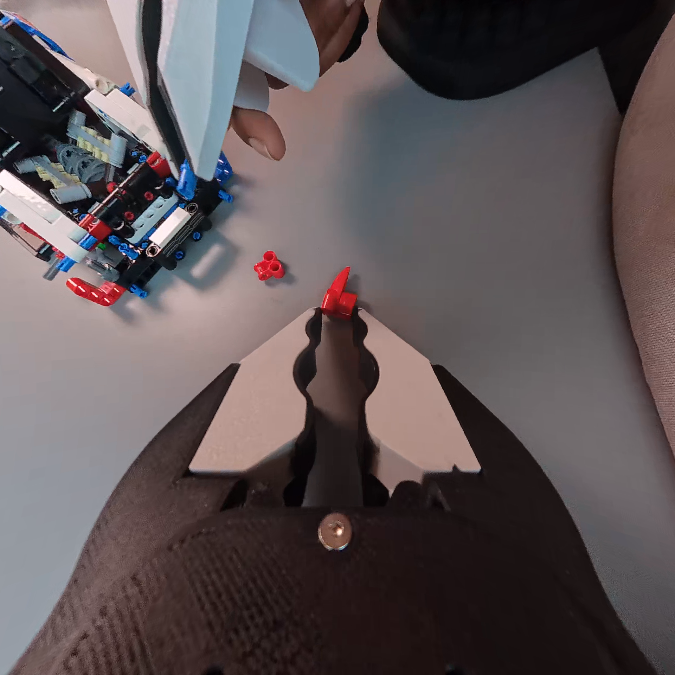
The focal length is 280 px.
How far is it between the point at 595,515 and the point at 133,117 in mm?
306

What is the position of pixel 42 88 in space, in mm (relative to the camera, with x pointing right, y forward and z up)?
(-154, 148, 130)

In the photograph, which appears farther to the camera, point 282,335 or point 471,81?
point 471,81

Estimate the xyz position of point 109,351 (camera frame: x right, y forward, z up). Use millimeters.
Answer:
(-135, 168, -8)

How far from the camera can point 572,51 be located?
182mm

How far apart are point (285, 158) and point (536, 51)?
169mm

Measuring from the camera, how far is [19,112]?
0.146m

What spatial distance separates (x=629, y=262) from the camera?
139 millimetres

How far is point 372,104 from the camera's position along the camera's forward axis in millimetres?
197

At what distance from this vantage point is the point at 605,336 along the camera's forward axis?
14.0cm

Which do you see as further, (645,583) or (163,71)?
(645,583)

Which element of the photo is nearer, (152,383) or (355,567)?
(355,567)

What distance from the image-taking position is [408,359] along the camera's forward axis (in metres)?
0.098

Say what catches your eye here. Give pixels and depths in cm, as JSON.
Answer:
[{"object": "grey table", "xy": [456, 219], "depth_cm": 16.7}]

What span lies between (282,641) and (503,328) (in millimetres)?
150

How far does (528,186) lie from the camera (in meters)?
0.167

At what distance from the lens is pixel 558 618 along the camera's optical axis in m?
0.041

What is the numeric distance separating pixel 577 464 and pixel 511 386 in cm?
4.1
